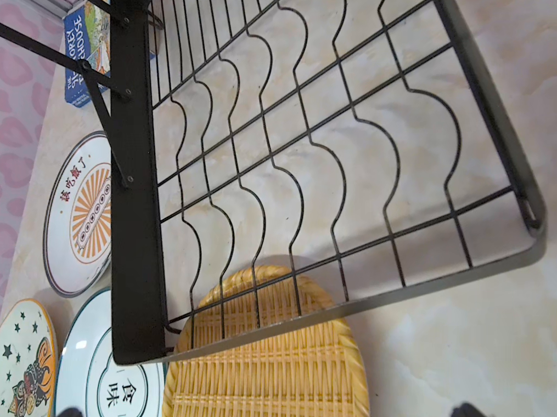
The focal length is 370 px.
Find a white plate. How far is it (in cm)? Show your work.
Pixel: (77, 224)
Edge pixels: (77, 144), (77, 295)
Size in pixels = 295 - 144 = 151 px
Physical size ≈ 19.8 cm
Depth = focal length · physical size / size in pixels = 370 · 19.8 / 151 = 48.5 cm
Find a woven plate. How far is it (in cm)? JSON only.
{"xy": [264, 404], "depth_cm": 26.5}
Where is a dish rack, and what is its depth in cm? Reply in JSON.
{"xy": [315, 140], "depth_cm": 28.4}
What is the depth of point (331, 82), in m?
0.28
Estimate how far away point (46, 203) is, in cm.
58.9
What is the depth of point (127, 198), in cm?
33.9
